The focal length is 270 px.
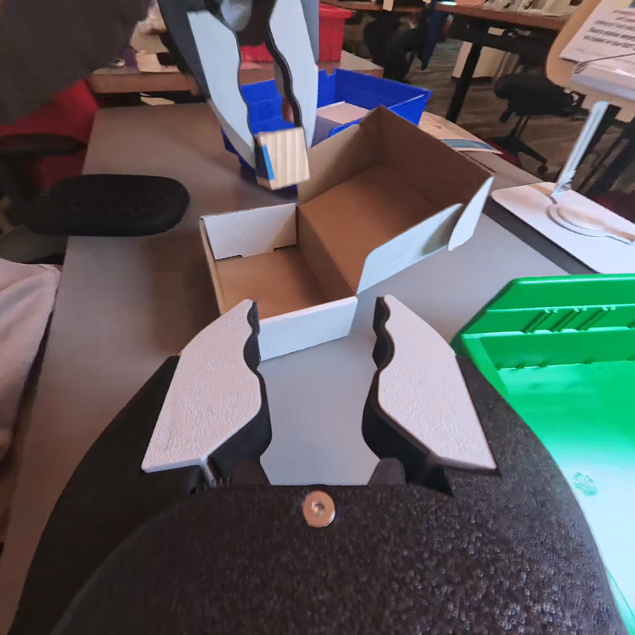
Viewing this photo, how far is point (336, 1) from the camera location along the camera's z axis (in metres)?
2.629

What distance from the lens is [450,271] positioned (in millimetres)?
331

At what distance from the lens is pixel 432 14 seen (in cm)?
273.3

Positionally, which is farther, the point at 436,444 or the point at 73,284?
the point at 73,284

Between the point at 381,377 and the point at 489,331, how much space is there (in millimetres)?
165

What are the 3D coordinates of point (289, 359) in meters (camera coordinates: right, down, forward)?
(-0.025, 0.038, 0.244)

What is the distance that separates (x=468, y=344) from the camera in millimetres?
202

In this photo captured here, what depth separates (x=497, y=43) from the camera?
1.510 metres

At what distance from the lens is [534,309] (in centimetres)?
19.0

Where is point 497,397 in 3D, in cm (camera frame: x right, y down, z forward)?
(5.1, 2.2, 7.6)

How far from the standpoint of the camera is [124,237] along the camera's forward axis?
33.8 cm

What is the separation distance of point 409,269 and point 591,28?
0.367 metres

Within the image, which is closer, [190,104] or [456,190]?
[456,190]

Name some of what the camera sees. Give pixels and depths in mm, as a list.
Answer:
- green bin (555, 362): 248 mm
- box (268, 285): 298 mm
- cube (284, 159): 228 mm
- black chair seat (107, 204): 347 mm
- blue bin (363, 96): 533 mm

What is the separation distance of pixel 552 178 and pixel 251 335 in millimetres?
3041

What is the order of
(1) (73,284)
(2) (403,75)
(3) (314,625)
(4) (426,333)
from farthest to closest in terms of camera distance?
1. (2) (403,75)
2. (1) (73,284)
3. (4) (426,333)
4. (3) (314,625)

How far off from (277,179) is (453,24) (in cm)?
237.2

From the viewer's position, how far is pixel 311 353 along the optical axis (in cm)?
24.9
